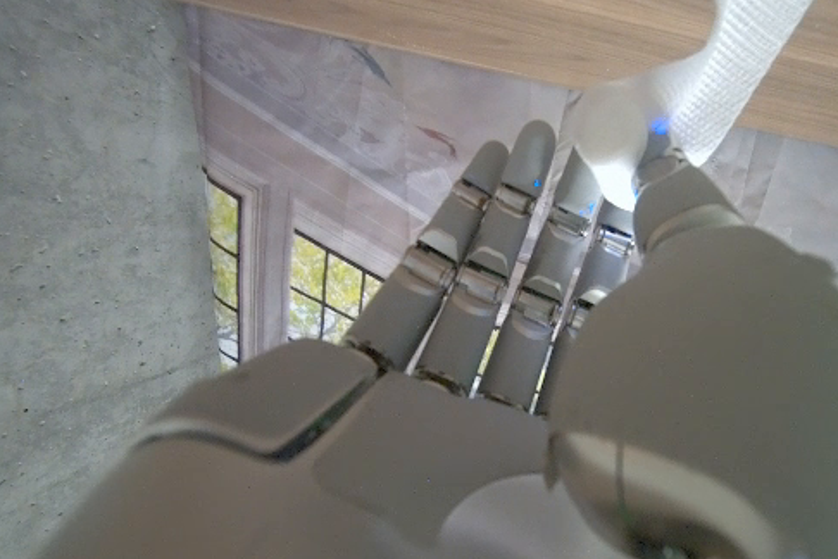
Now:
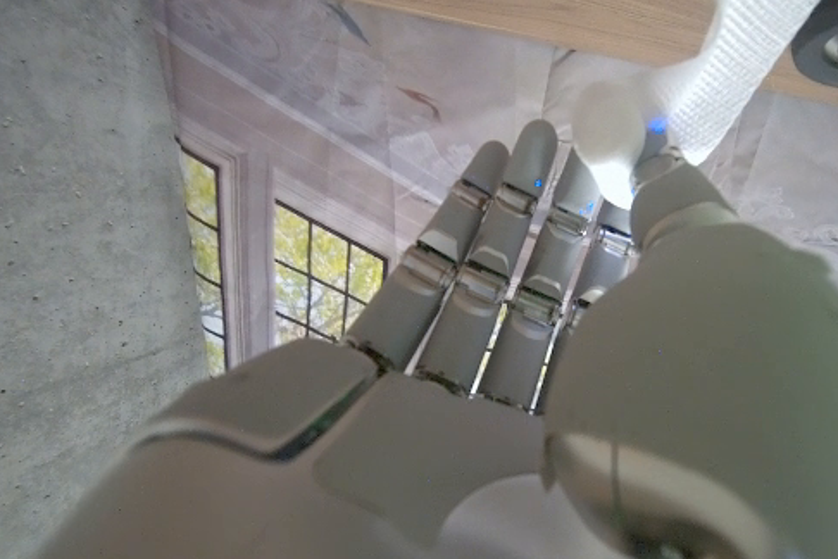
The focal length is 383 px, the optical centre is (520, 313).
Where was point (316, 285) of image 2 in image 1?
[329, 313]
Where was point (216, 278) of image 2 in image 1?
[233, 303]
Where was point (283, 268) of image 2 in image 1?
[298, 295]
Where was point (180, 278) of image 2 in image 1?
[198, 300]
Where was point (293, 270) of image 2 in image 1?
[308, 297]
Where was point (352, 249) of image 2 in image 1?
[366, 278]
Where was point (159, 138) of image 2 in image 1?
[187, 166]
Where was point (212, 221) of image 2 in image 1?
[233, 248]
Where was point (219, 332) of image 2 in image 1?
[234, 355]
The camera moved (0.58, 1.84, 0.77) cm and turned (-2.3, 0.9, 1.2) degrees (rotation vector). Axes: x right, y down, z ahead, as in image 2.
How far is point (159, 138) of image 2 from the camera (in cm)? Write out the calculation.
In image 1: (187, 166)
Lens distortion: small, but non-square pixels can throw off triangulation
Estimated depth ≈ 59.0 cm
